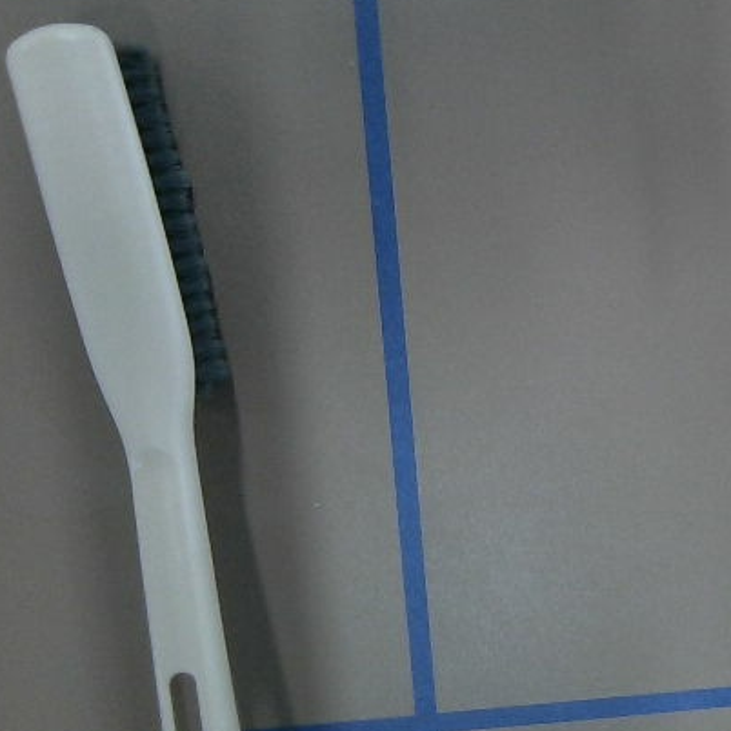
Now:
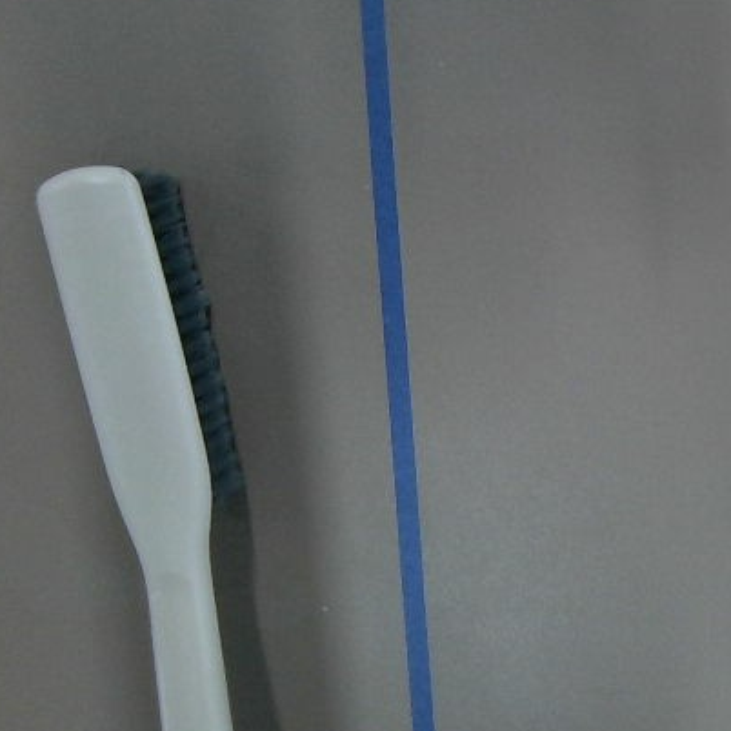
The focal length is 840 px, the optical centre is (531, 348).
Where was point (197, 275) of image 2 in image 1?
[177, 155]
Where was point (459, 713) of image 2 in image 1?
[454, 612]
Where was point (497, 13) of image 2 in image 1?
out of view
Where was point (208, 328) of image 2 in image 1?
[189, 210]
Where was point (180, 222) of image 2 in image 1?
[159, 99]
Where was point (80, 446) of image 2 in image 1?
[59, 335]
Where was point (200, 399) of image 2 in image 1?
[182, 278]
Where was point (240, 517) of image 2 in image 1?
[226, 409]
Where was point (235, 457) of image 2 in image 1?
[220, 345]
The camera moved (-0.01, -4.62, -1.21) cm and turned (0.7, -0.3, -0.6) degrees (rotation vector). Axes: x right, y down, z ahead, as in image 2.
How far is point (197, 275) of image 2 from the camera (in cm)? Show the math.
In image 1: (177, 155)
Lens distortion: small
Corrected for the turn = (177, 155) rotated by (-0.7, 0.3, 0.6) degrees = (185, 163)
Disparity in y = 163 − 275 = -112 px
Pixels from centre = 163 − 348 = -185 px
Depth = (focal length × move down − pixels from centre × move ahead) ÷ disparity = (840 × (-4.62) − (-185) × (-1.21)) ÷ (-112) = (-3880.8 − 223.85) ÷ (-112) = -4104.65 ÷ (-112) = 36.6 cm
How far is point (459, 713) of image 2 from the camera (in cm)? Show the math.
In image 1: (454, 612)
Lens distortion: small
Corrected for the turn = (454, 612) rotated by (-0.7, 0.3, 0.6) degrees = (455, 622)
Disparity in y = 622 − 713 = -91 px
Pixels from centre = 622 − 348 = 274 px
Depth = (focal length × move down − pixels from centre × move ahead) ÷ disparity = (840 × (-4.62) − 274 × (-1.21)) ÷ (-91) = (-3880.8 − (-331.54)) ÷ (-91) = -3549.26 ÷ (-91) = 39.0 cm
